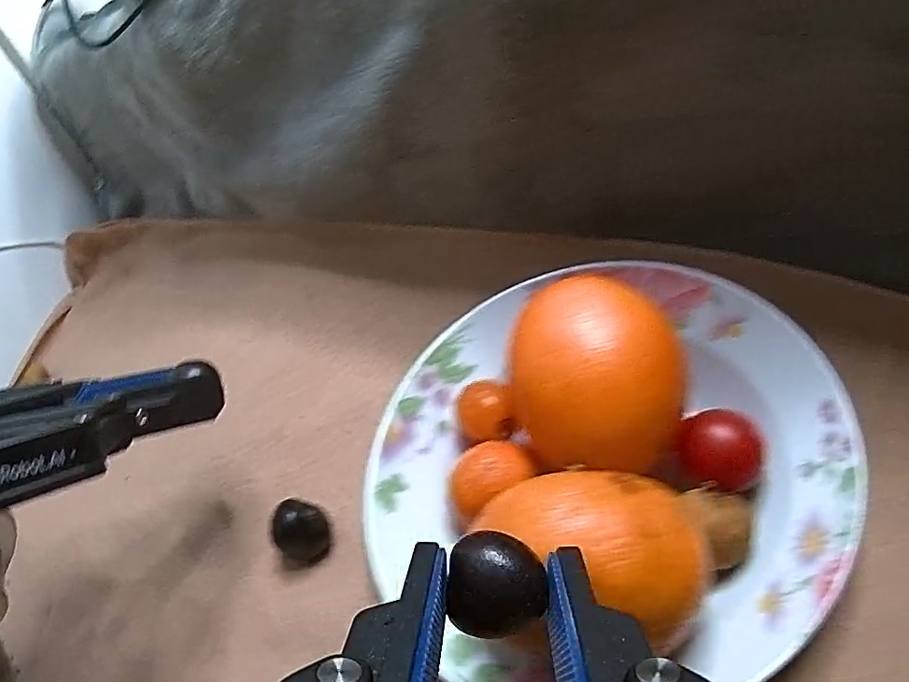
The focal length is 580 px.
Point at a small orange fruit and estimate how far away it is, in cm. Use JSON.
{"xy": [488, 470], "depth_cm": 19.7}
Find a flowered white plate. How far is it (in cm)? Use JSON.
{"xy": [753, 361], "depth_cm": 20.4}
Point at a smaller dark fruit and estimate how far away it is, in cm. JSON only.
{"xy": [498, 584], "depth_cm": 11.5}
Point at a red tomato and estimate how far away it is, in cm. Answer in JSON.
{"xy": [721, 448], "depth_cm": 18.2}
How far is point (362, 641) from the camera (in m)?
0.087
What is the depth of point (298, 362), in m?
0.297
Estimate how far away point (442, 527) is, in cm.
21.4
